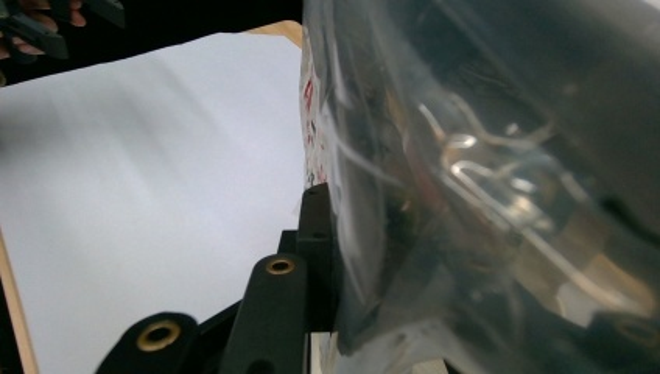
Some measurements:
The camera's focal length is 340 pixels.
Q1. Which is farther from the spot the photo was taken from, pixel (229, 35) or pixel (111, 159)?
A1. Pixel (229, 35)

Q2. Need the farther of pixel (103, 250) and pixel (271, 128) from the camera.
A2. Pixel (271, 128)

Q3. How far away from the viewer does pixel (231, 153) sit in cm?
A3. 47.2 centimeters

